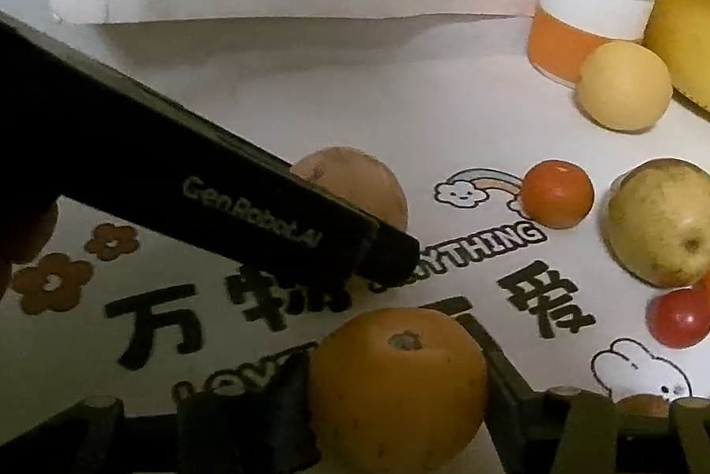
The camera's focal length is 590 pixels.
Poking the tan fruit at (667, 217) so it drifts toward the orange fruit at (558, 196): left or right side, as the camera sees it?
right
Rotate the picture so its left edge becomes the top. Is the orange fruit at (558, 196) now above or below the tan fruit at (667, 217)?
above
